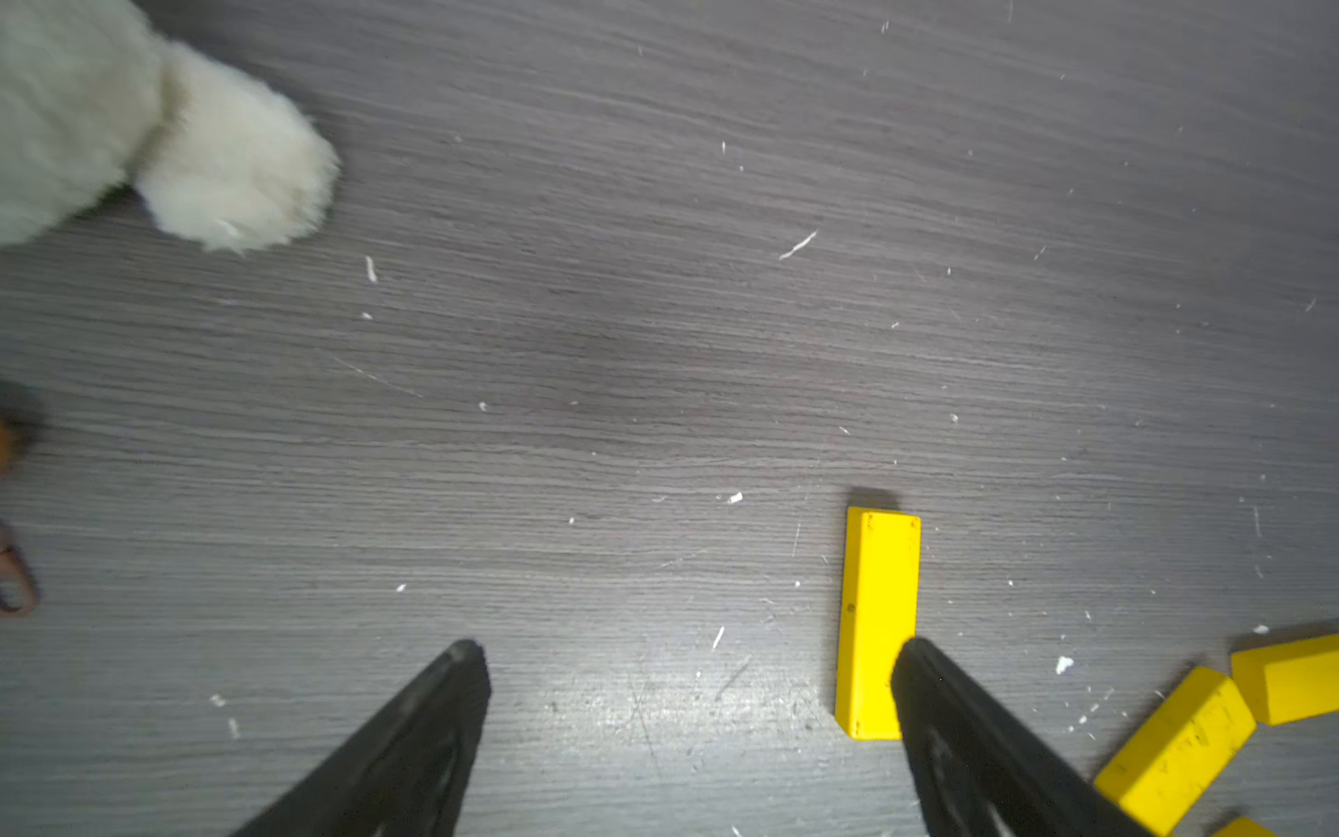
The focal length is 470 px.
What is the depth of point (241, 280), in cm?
18.1
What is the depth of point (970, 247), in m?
0.245
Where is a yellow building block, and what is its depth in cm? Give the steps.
Location: (881, 582)
Opposite edges: (840, 622), (915, 627)
Span in the image = √((915 - 840)² + (627 - 622)²) = 75 px
Real span ≈ 3.2 cm
Depth = focal length × real span / span in the image = 470 × 3.2 / 75 = 20.1 cm
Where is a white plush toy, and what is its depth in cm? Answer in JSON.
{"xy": [206, 146], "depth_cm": 16.0}
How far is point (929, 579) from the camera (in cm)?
22.6
